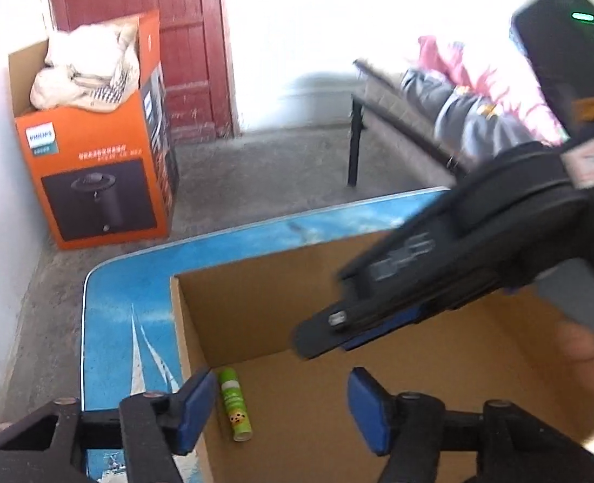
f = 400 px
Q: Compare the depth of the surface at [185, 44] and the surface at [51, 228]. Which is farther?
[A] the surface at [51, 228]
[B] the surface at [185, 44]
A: B
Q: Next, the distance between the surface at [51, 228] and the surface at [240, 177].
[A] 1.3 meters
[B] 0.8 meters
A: B
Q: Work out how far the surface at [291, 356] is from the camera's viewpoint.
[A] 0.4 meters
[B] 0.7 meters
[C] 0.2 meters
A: A
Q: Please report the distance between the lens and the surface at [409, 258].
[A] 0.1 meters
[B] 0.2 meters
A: A
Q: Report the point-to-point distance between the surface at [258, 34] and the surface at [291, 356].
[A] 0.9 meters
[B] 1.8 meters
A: B
